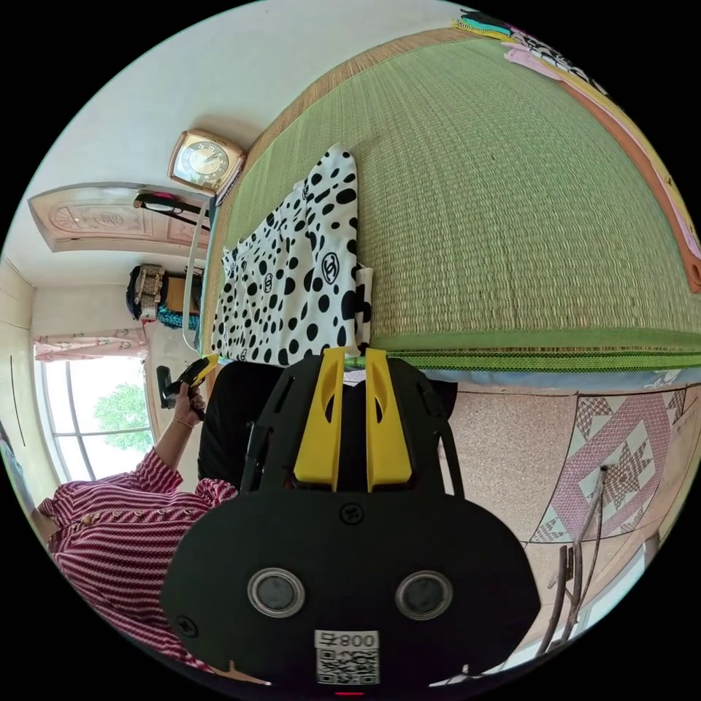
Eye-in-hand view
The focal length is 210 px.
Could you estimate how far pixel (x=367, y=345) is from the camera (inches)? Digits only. 9.1
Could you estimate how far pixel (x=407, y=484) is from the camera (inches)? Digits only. 2.4
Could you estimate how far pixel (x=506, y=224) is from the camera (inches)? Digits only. 5.4
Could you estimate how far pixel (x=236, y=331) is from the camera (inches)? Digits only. 19.3
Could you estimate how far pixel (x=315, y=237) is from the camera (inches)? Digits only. 10.8
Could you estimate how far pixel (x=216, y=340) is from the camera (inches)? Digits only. 22.4
